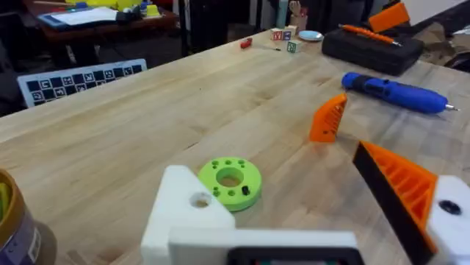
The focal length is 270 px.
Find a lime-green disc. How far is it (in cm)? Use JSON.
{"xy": [229, 175], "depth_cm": 39.1}
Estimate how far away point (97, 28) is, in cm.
130.7
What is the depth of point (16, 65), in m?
2.748
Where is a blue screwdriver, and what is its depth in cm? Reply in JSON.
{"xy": [420, 99], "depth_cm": 53.9}
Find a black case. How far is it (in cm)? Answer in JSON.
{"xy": [389, 58], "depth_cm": 68.9}
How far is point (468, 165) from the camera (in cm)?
43.3
